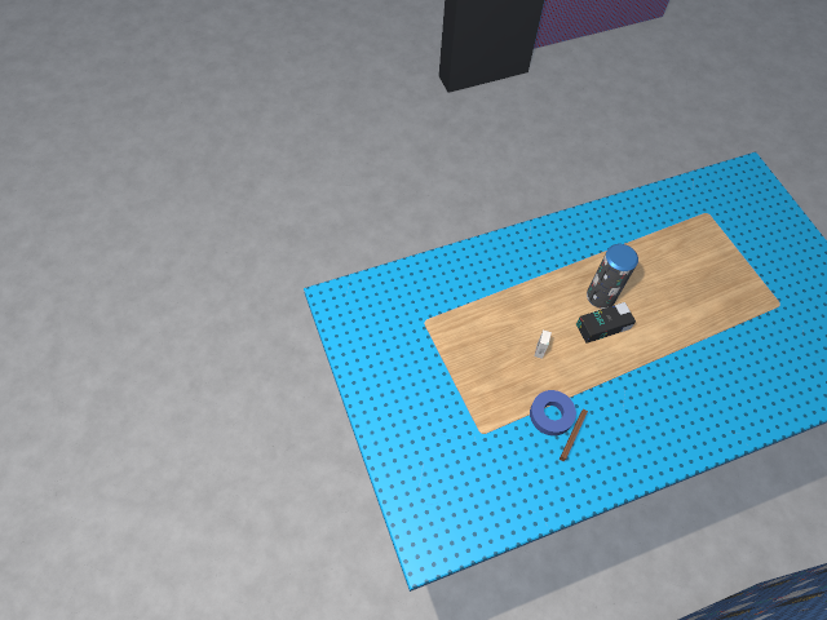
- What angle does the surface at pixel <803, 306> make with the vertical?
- 90 deg
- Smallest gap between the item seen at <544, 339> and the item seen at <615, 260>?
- 12.2 cm
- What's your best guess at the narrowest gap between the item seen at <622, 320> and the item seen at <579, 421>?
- 12.6 cm
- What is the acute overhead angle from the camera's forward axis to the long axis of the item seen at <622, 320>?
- 67 deg
